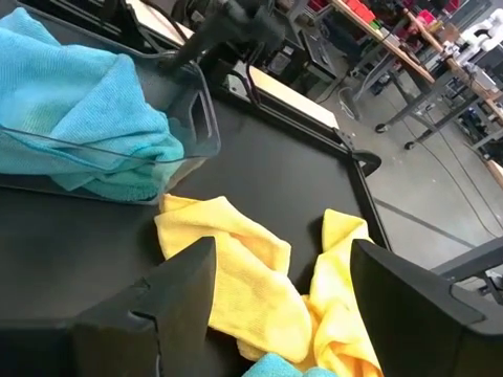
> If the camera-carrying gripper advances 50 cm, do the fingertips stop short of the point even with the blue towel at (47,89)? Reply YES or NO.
NO.
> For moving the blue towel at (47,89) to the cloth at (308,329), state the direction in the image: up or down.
down
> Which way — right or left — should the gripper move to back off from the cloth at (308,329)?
left
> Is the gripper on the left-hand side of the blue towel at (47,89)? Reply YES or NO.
NO.
